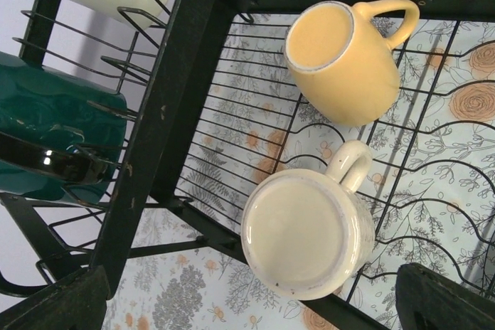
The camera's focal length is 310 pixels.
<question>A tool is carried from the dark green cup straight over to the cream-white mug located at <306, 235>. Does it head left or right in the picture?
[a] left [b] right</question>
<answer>[b] right</answer>
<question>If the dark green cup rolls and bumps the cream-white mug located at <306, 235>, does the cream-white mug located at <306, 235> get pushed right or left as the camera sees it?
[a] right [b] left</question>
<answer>[a] right</answer>
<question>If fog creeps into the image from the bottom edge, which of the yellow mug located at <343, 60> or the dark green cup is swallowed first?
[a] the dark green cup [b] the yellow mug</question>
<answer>[a] the dark green cup</answer>
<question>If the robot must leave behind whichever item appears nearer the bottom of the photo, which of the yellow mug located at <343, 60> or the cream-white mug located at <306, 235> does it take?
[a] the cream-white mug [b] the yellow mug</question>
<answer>[b] the yellow mug</answer>
